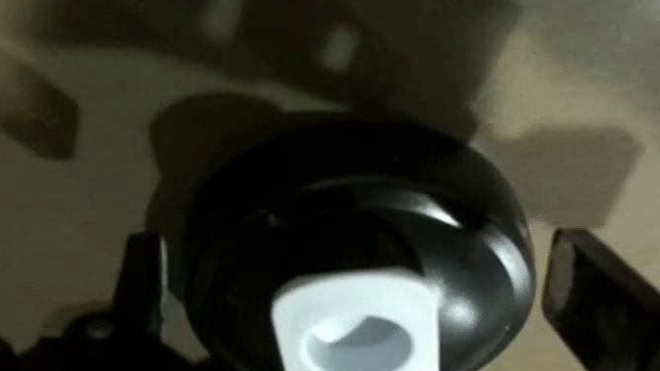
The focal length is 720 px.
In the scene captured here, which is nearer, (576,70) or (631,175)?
(576,70)

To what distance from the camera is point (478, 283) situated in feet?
0.581

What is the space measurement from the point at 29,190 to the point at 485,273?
0.121 m

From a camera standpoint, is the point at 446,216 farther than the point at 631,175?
No

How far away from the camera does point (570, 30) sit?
0.168 meters

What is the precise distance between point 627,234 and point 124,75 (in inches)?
5.60

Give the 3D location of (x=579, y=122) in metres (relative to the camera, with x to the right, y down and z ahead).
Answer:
(0.059, -0.015, 0.185)

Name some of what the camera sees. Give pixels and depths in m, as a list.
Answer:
- black lid (338, 170): 0.166 m

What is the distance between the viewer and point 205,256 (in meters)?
0.171

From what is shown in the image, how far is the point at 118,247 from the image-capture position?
20.6 cm

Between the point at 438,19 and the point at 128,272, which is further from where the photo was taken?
the point at 438,19

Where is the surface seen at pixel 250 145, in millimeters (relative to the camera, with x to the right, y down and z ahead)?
(-21, -10, 183)

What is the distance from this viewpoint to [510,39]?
0.168m

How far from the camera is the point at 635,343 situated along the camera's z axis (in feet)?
0.452

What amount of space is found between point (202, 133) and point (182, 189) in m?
0.020

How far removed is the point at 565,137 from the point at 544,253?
0.042m

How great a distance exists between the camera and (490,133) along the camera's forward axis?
0.185m

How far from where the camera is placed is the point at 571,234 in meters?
0.162
